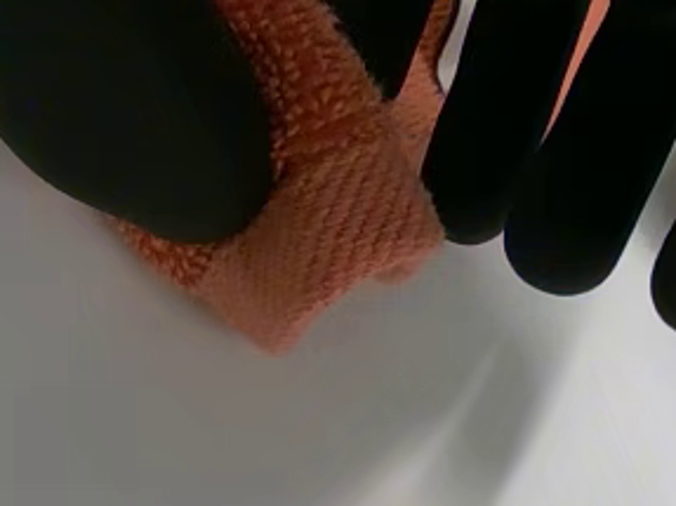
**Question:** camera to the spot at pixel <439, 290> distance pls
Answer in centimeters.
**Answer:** Approximately 16.9 centimeters.

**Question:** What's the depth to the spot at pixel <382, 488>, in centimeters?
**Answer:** Approximately 14.4 centimeters.

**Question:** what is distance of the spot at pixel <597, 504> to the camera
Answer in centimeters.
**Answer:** Approximately 17.0 centimeters.

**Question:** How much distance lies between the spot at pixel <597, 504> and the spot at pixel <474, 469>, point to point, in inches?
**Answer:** Approximately 1.2 inches.

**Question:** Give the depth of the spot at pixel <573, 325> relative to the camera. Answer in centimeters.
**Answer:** Approximately 19.0 centimeters.

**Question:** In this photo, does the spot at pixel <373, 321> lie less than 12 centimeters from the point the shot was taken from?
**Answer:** No.

